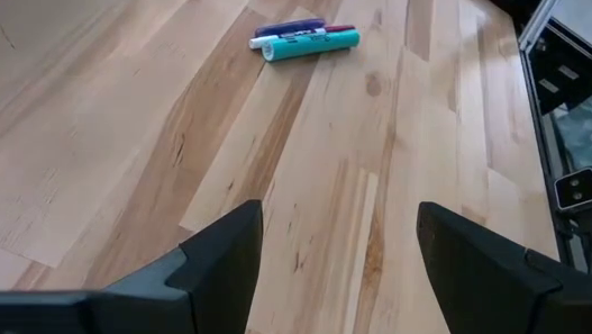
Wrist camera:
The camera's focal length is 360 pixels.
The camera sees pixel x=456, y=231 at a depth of 0.084 m.
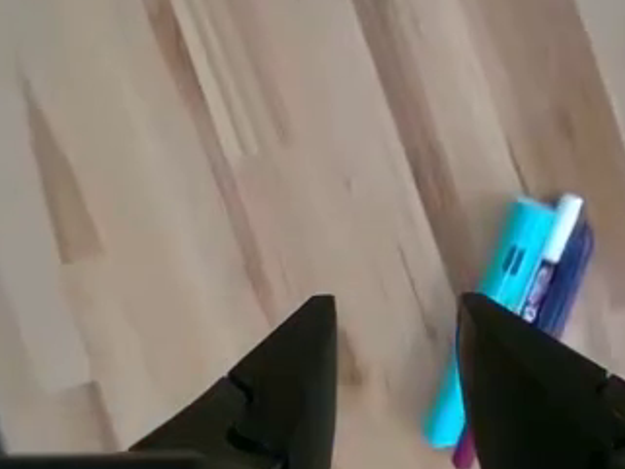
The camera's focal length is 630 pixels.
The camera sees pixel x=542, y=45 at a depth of 0.255 m.
